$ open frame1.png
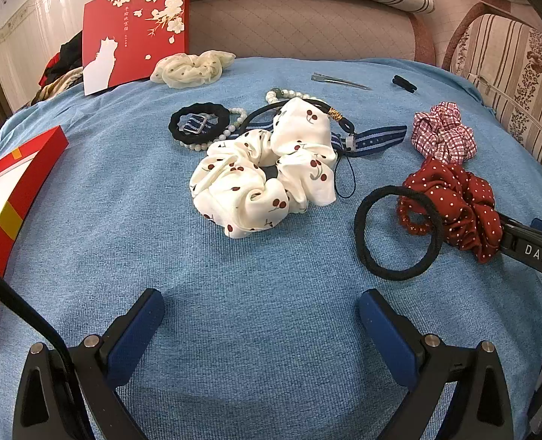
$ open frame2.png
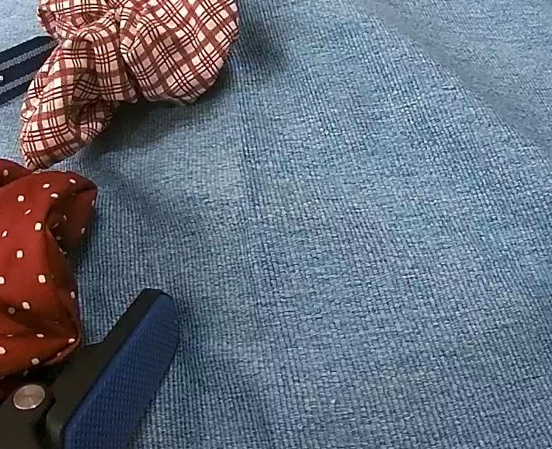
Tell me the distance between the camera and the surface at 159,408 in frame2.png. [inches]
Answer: ~4 inches.
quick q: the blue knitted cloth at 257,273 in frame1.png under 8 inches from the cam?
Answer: Yes.
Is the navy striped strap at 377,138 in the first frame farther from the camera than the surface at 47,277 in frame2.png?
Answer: Yes.
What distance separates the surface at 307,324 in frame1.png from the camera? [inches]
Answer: ~4 inches.
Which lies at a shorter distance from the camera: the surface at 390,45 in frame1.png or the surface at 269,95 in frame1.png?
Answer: The surface at 269,95 in frame1.png.
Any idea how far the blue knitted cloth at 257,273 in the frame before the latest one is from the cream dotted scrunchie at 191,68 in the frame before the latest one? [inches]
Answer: ~12 inches.
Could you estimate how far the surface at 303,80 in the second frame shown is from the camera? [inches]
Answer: ~6 inches.
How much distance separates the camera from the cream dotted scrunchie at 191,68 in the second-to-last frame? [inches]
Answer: ~10 inches.
